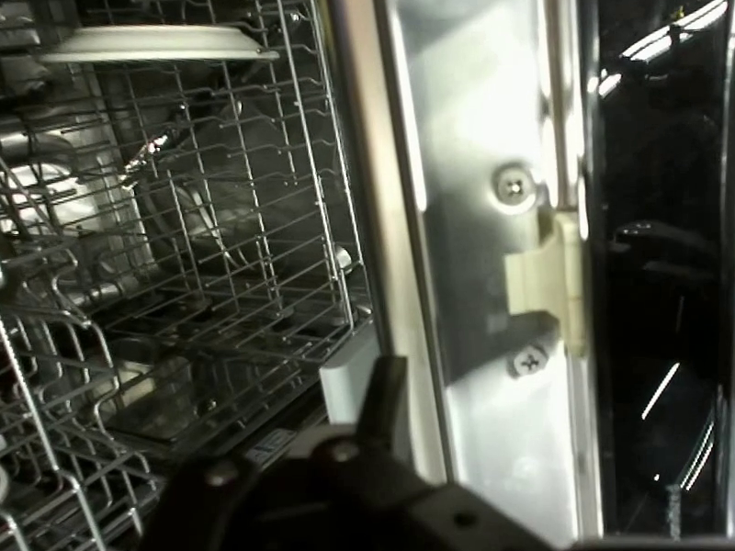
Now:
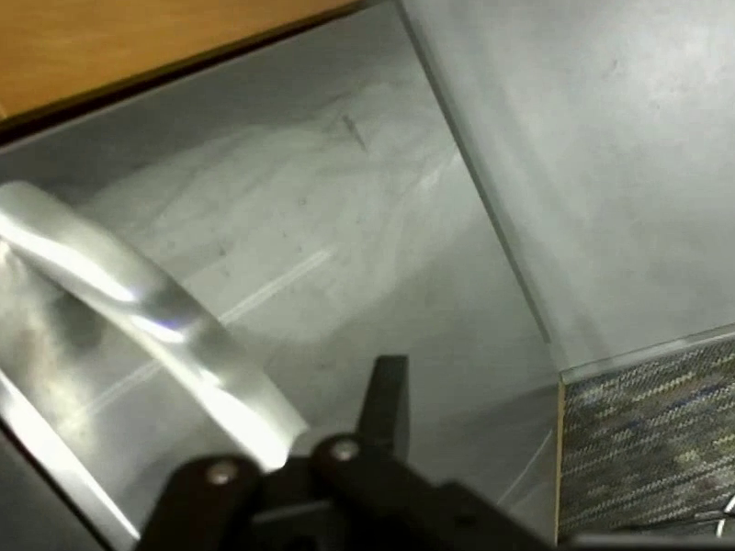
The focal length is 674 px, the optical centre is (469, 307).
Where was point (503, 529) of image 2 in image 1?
on the gripper
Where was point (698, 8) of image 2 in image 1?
out of view
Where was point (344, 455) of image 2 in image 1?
on the gripper
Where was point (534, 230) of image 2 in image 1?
hidden
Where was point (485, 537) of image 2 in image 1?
on the gripper
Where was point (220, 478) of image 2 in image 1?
on the gripper
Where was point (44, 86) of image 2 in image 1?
out of view
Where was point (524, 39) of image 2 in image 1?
out of view
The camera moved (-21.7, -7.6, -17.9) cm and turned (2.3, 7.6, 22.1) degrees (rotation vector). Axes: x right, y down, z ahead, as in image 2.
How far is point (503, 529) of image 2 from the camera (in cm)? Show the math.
Same point in image 1: it moves with the camera, so can't triangulate
Depth ≈ 8.8 cm
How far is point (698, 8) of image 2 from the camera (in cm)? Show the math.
Same point in image 1: out of view, so can't triangulate
Depth ≈ 92.2 cm
